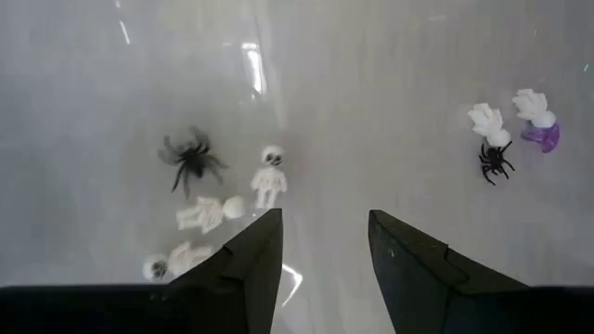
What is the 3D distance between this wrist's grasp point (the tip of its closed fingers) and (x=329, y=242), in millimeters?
87

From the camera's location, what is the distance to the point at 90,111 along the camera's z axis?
0.465 feet

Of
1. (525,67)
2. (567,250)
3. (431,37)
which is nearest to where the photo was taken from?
(431,37)

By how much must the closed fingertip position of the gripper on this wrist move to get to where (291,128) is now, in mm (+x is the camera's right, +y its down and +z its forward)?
(-15, -43, 62)

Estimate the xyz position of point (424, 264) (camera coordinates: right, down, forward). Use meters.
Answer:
(0.028, 0.021, 0.068)

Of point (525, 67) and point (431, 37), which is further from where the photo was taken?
point (525, 67)

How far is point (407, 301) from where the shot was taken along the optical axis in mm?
77

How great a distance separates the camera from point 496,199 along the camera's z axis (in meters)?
0.227

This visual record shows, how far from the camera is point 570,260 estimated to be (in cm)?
26.7

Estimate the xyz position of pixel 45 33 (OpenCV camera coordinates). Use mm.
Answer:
(-112, -60, 132)

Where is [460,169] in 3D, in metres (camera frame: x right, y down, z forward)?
(0.114, -0.001, 0.212)

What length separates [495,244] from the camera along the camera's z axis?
23.5 centimetres

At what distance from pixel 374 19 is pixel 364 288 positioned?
0.172 metres

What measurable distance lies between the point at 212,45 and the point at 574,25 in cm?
25.8

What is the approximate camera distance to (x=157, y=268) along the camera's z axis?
0.157 meters

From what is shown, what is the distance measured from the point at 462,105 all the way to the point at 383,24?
0.079 m

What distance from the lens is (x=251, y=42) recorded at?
15.7cm

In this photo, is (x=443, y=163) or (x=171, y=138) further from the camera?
(x=443, y=163)

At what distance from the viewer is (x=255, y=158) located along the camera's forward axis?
6.63 inches

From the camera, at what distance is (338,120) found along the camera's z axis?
179 millimetres

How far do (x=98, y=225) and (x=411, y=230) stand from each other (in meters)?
0.150

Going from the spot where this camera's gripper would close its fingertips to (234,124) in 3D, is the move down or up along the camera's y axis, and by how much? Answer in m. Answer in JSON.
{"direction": "up", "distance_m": 0.044}

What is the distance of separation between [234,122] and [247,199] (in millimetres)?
44

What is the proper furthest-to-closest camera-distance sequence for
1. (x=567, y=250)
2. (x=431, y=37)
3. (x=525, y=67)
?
1. (x=567, y=250)
2. (x=525, y=67)
3. (x=431, y=37)

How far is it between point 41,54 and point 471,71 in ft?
0.788

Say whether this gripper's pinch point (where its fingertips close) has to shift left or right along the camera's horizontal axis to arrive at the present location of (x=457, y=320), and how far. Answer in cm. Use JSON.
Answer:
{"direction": "right", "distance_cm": 2.0}

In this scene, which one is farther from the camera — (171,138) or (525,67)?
(525,67)
